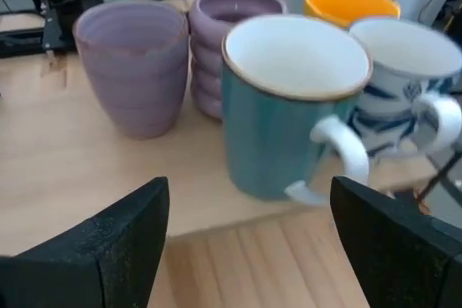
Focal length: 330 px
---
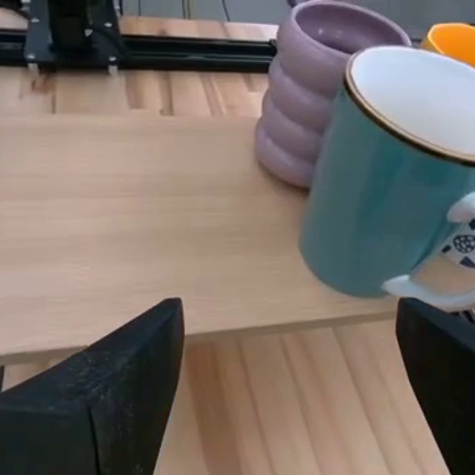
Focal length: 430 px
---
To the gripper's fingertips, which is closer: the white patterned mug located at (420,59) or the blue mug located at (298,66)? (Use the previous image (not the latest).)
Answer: blue mug
